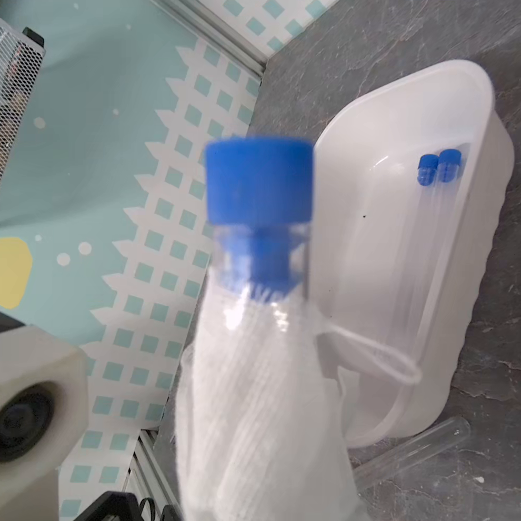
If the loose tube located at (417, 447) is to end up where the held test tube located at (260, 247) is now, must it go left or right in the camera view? left
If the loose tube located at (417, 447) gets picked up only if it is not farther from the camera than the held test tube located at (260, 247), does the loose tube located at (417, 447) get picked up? no
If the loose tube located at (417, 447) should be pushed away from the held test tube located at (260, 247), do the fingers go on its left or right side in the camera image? left
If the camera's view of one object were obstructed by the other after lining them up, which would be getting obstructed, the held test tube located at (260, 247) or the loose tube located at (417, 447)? the loose tube
